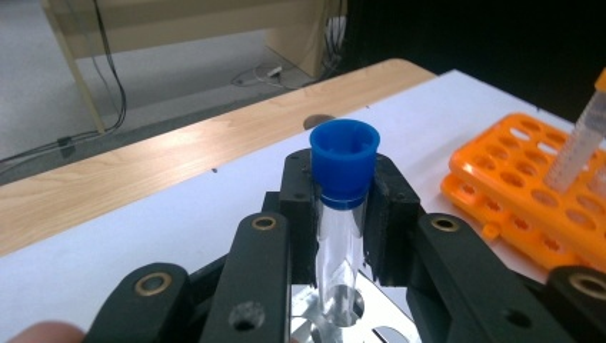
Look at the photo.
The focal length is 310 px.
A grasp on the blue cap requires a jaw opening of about 1.7 centimeters.
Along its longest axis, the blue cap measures 2.6 centimeters.
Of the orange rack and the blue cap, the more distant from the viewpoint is the orange rack.
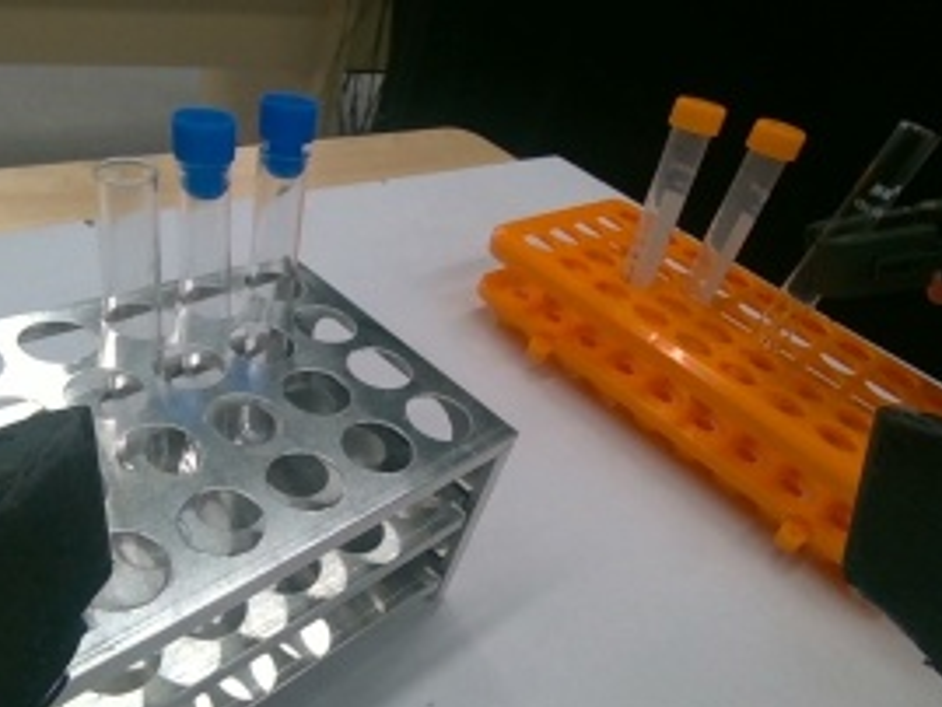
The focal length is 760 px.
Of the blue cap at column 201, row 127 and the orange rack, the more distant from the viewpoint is the orange rack.
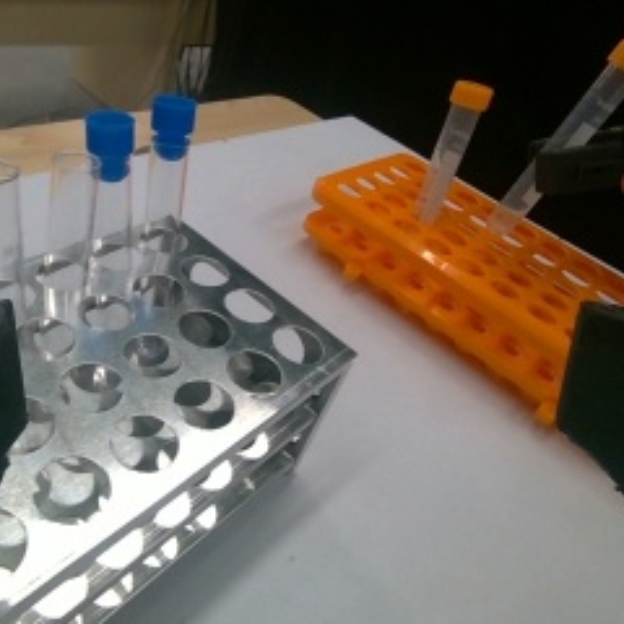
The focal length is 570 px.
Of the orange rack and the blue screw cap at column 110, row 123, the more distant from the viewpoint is the orange rack.
